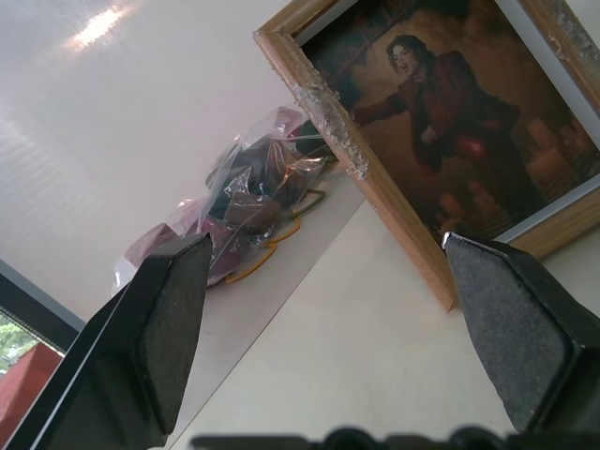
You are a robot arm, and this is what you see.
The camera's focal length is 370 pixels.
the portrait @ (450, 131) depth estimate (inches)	7
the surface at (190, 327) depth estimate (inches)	3
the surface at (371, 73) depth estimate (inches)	7
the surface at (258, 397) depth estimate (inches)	9
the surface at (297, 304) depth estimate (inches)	11
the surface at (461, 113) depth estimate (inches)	7
